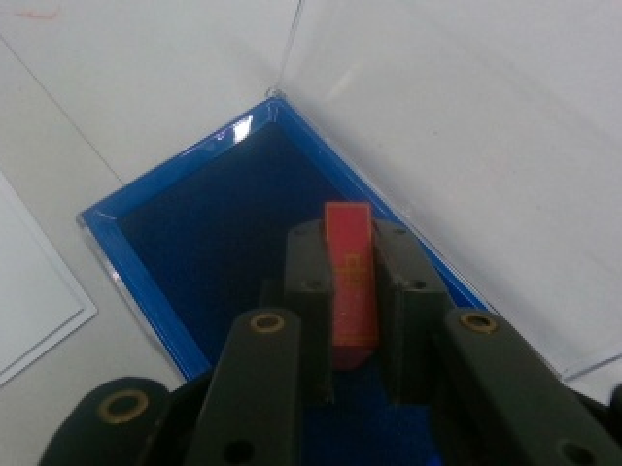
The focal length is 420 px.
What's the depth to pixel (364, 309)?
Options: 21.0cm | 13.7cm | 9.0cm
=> 9.0cm
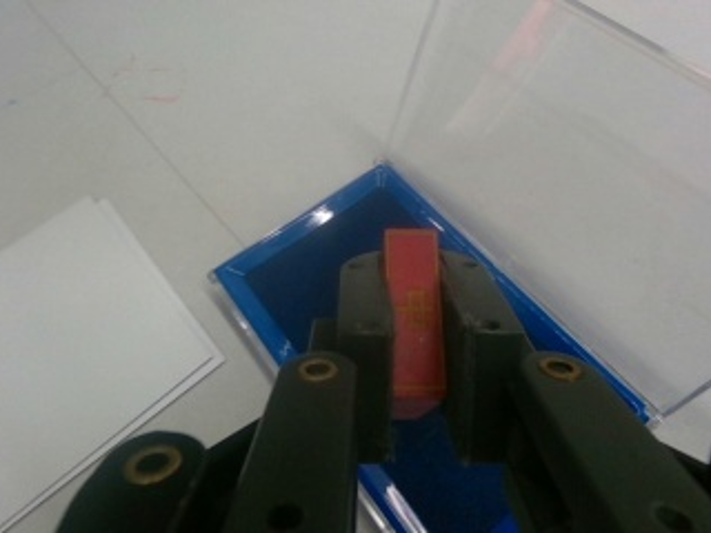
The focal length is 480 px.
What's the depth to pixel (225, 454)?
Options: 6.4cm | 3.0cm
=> 6.4cm
